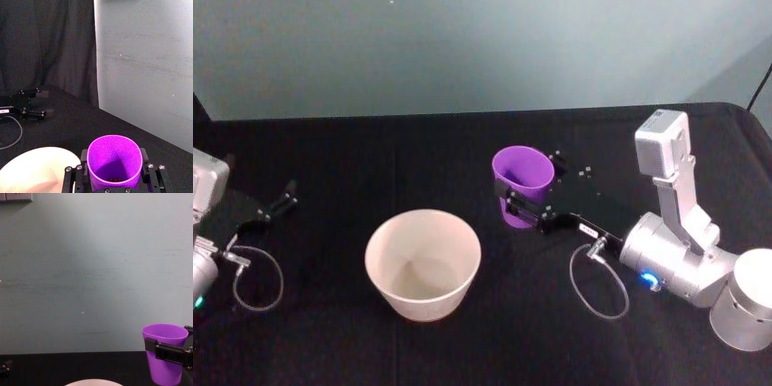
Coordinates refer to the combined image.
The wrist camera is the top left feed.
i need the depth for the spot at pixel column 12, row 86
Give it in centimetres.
82.0

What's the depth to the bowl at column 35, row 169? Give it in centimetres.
30.1

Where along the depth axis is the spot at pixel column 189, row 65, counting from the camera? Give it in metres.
0.619

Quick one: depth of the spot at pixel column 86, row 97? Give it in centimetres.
97.0

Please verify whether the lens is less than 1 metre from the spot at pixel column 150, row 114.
yes

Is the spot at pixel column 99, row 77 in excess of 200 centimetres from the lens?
no

